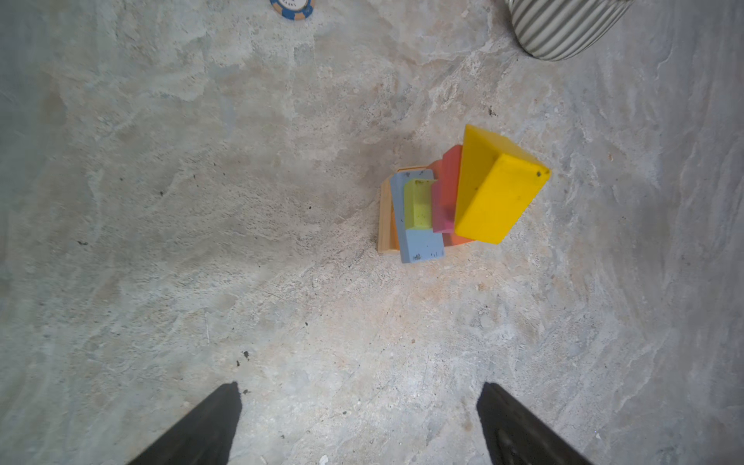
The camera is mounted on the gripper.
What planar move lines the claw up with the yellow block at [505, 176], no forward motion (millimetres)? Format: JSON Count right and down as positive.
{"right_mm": 68, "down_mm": -62}
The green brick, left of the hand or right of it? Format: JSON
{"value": "right"}
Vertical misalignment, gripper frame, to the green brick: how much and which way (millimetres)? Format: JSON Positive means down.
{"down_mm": -42}
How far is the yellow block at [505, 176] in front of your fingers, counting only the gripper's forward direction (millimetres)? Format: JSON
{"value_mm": 57}
